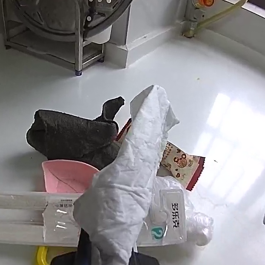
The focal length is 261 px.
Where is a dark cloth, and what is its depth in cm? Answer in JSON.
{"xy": [71, 137], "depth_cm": 28.6}
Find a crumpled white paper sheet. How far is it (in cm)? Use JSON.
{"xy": [125, 190], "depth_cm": 10.0}
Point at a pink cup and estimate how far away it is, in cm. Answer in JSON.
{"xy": [63, 175], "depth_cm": 29.9}
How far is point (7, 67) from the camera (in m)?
0.462
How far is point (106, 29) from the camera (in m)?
0.374
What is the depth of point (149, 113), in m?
0.122
